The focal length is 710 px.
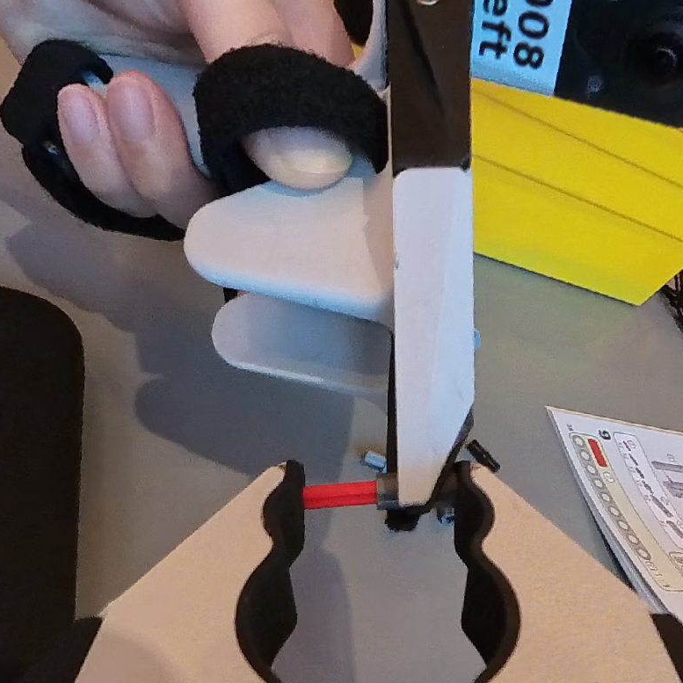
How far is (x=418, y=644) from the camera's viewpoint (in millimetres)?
208

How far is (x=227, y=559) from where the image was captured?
3.93 inches

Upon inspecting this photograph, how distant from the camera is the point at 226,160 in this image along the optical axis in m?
0.166

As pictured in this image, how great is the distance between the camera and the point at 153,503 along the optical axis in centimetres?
20.8

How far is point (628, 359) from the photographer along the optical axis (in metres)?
0.407

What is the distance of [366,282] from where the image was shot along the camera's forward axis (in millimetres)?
150
